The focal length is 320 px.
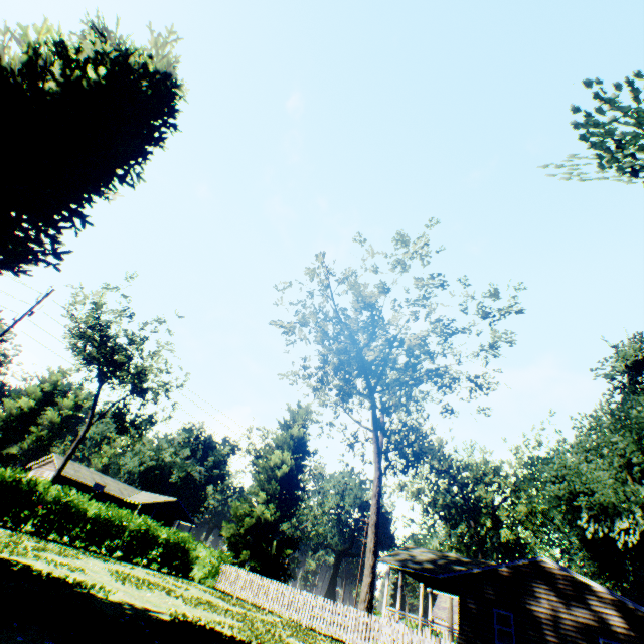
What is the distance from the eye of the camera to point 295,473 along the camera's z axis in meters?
29.4

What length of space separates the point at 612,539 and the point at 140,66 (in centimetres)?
4399

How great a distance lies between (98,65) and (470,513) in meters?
51.1

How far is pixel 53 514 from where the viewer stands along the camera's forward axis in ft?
54.3

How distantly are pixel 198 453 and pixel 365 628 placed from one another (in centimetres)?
6407

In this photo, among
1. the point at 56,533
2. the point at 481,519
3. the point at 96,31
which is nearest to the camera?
the point at 96,31

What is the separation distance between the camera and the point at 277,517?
27203 mm

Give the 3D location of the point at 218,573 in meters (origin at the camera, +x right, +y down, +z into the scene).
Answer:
(-6.48, 15.78, 20.23)

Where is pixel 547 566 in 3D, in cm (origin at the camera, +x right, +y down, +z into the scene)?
(1390, 1501, 1981)

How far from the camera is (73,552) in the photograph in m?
14.3

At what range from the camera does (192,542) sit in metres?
22.2

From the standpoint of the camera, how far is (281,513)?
27.7 m

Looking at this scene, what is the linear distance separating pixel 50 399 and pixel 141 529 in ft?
227

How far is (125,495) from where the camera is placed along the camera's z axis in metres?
48.8

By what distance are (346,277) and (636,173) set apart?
16967mm

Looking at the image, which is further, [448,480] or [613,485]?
[448,480]

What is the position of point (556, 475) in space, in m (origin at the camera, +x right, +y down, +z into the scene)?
(18.99, 12.41, 26.03)

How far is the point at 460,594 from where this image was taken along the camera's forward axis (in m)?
21.0

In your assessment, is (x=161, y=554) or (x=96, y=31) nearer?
(x=96, y=31)

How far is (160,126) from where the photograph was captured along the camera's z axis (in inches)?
597

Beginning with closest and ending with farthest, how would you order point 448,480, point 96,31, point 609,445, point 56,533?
point 96,31, point 56,533, point 609,445, point 448,480

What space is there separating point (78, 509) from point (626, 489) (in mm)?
35997

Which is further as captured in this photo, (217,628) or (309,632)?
(309,632)
